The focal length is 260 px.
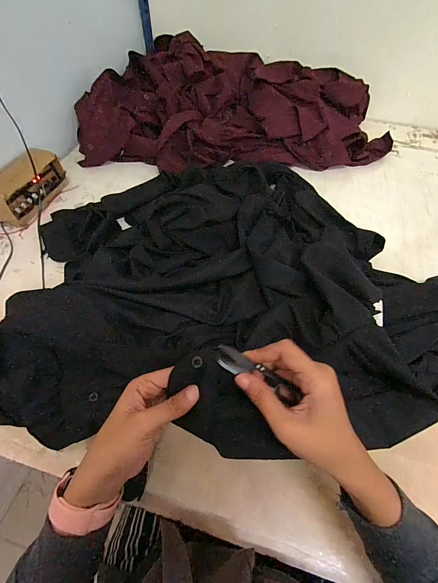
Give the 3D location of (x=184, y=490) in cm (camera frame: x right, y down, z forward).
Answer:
(-4.7, 26.5, 35.1)

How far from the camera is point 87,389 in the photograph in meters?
0.35

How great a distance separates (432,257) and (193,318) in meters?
0.56

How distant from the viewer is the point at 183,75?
76.2cm

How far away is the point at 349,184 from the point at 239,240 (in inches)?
17.94

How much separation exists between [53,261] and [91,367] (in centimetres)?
29.7

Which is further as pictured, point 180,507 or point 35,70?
point 35,70

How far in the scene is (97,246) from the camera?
0.49m

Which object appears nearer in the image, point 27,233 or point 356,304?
point 356,304

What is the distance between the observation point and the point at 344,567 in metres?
0.31

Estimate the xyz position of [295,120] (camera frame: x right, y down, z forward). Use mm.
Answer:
(210, -471, 735)

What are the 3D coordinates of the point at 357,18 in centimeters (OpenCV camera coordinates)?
(41.8, -82.5, 80.7)

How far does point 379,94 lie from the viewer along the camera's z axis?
2.994 feet

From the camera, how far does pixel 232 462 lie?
370mm

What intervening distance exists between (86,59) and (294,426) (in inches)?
39.15

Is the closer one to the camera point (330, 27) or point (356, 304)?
point (356, 304)

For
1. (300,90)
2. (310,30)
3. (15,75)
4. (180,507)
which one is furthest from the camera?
(310,30)

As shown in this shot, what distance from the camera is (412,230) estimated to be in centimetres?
64.5

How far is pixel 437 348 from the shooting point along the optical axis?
0.39 metres

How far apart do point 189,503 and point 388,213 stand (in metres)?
0.74

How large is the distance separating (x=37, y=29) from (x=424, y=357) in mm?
1008

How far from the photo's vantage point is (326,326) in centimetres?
36.2

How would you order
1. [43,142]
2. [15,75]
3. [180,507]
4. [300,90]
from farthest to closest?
[300,90] → [43,142] → [15,75] → [180,507]
